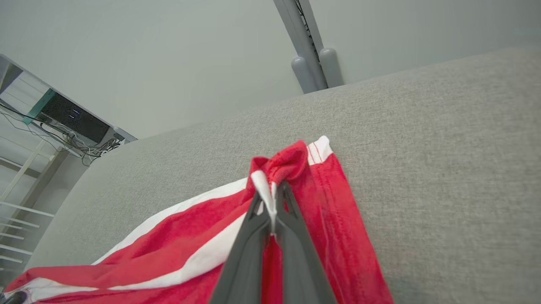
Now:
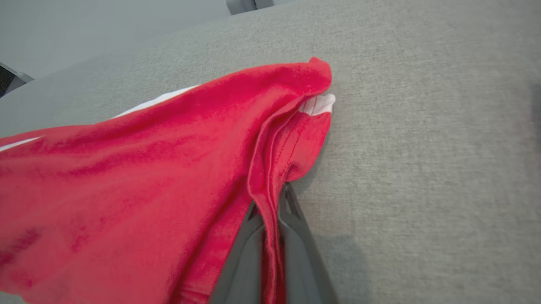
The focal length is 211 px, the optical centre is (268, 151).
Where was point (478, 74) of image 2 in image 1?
out of view
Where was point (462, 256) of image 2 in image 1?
out of view
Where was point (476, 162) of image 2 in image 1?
out of view
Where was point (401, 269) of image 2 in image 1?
out of view
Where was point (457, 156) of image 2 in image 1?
out of view
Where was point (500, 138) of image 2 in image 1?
out of view
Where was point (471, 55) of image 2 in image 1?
out of view
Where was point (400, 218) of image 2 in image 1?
out of view
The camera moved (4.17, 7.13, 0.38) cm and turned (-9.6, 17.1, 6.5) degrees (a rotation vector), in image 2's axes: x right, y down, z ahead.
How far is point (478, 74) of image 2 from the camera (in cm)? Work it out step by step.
Same point in image 1: out of view, so can't triangulate
Depth by eye ≈ 12.6 cm
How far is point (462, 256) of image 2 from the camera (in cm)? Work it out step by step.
Same point in image 1: out of view, so can't triangulate
Depth by eye ≈ 9.1 cm
